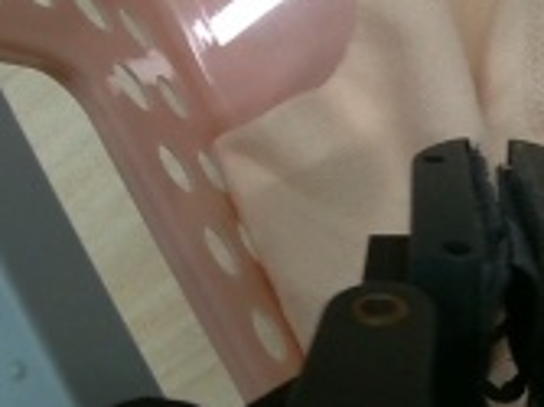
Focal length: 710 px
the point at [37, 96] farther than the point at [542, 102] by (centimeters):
5.5
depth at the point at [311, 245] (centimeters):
11.4
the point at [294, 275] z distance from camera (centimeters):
11.2
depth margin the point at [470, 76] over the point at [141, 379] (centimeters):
2.3
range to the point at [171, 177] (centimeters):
11.6
